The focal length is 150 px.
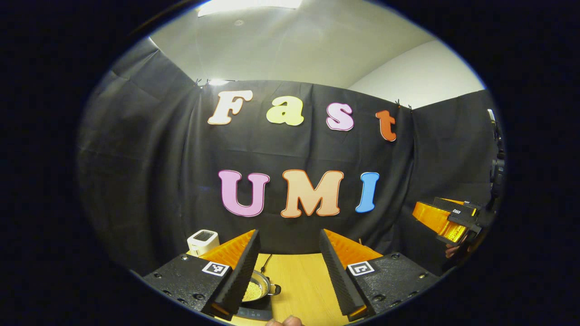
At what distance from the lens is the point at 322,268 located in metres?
0.59

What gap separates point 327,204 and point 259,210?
1.237 feet

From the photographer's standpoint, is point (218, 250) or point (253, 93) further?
point (253, 93)

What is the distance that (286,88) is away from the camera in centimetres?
81.3

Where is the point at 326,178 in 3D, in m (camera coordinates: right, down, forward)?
(0.197, 0.077, 0.755)

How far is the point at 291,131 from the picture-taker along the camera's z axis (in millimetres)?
773

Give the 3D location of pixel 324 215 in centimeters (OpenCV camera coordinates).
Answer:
(19.4, 32.2, 76.2)

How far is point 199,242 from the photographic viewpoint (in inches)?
20.94

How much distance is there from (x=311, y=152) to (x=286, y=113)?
0.29m

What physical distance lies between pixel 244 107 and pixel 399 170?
1.12 m

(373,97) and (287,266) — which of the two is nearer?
(287,266)

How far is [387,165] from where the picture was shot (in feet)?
2.60

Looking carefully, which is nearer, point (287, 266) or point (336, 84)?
point (287, 266)

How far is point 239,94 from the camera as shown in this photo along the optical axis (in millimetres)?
795

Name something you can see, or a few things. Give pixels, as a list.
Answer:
- dark induction cooktop [256,313]
- short dark handle [277,289]
- wooden table [301,280]

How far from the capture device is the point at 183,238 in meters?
0.67

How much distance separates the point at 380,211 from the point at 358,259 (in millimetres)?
933

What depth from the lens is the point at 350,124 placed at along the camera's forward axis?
2.594 feet
